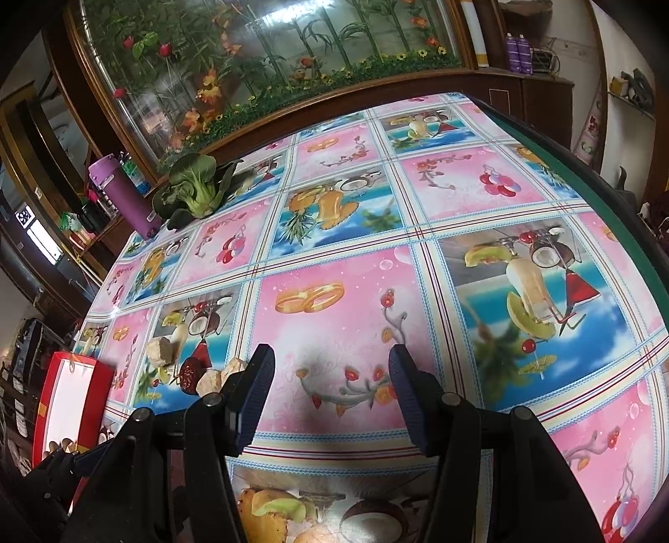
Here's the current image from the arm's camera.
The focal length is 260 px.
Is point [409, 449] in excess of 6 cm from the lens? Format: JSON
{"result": true}
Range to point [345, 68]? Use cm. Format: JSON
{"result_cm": 85.8}
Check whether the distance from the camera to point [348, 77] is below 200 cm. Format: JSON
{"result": true}
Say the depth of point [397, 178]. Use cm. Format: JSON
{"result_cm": 24.9}
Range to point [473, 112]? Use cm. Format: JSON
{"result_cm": 29.4}
